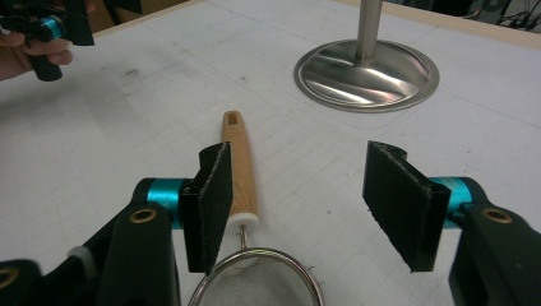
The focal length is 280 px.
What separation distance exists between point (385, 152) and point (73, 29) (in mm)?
255

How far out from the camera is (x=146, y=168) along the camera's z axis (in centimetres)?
23.5

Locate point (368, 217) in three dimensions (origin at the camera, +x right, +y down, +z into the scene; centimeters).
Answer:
(6.4, 4.2, 18.0)

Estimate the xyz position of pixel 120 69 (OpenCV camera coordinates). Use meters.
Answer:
(-0.204, -0.114, 0.377)

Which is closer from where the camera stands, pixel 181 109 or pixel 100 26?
pixel 181 109

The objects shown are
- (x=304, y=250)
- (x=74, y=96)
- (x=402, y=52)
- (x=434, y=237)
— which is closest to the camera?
(x=434, y=237)

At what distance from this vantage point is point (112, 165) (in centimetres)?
24.3

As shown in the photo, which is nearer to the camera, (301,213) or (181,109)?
(301,213)

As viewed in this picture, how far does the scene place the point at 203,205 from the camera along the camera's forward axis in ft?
0.227

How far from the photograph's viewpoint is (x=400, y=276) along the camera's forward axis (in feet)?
0.502

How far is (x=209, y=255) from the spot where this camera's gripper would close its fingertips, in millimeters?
52

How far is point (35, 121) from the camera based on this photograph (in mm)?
309

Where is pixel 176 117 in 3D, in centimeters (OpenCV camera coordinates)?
(-9.5, -3.5, 28.1)

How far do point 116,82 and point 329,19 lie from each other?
312mm

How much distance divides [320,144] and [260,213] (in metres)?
0.080

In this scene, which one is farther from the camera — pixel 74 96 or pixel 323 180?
pixel 74 96

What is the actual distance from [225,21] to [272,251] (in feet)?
1.365

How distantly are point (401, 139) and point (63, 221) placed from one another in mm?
269

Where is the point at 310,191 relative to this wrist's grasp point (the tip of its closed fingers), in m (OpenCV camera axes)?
(0.020, 0.022, 0.087)

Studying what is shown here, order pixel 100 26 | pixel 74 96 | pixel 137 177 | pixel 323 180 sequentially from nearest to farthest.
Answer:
pixel 323 180 < pixel 137 177 < pixel 74 96 < pixel 100 26

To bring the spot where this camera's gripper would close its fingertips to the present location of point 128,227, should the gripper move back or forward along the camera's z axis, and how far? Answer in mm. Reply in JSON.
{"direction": "back", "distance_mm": 54}

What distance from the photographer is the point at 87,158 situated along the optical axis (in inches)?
9.94

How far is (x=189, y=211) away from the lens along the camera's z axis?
68 mm

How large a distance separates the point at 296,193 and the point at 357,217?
45mm

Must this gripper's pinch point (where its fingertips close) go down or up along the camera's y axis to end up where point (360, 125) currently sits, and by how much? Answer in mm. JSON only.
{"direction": "up", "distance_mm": 30}

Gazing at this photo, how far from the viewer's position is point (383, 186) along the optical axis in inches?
3.49

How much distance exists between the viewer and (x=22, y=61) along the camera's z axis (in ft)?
0.981
